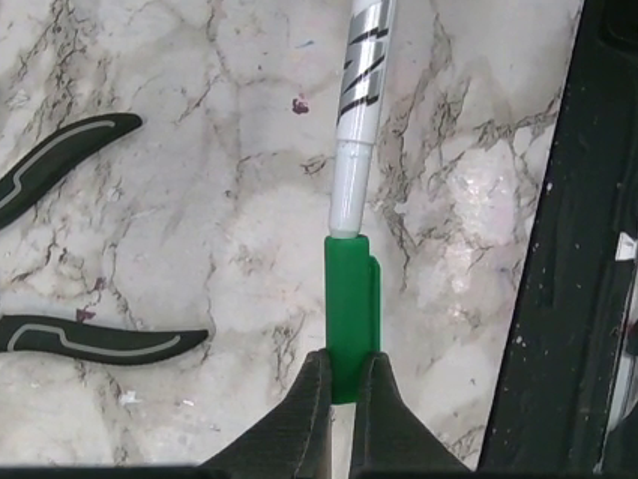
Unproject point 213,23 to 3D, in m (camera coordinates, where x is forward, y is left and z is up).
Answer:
(0.333, 0.055, 0.115)

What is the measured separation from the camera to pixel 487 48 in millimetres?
337

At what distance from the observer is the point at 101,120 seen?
0.308 metres

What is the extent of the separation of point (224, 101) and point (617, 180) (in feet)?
0.729

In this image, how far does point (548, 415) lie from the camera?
293 mm

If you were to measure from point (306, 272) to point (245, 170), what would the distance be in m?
0.062

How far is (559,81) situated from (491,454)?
0.213 metres

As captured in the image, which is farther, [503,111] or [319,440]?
[503,111]

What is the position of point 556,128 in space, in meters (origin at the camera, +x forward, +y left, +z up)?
(0.331, -0.136, 0.064)

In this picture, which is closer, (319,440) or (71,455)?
(319,440)

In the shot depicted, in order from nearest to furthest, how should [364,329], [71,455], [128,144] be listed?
[364,329] < [71,455] < [128,144]

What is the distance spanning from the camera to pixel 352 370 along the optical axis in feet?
0.464

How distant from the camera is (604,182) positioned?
323 mm

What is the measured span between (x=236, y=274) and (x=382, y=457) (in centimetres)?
22.9

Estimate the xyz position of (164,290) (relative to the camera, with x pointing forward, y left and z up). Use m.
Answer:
(0.300, 0.076, -0.026)

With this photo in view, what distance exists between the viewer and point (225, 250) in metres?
0.306

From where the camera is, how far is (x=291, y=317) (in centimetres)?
29.9

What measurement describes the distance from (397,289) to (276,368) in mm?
74

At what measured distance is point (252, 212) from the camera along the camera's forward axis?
31.1 cm

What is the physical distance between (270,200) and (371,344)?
0.180 metres

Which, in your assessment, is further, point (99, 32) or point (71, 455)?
point (99, 32)

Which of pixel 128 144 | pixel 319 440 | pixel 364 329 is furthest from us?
pixel 128 144

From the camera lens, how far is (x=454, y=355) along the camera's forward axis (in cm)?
29.8
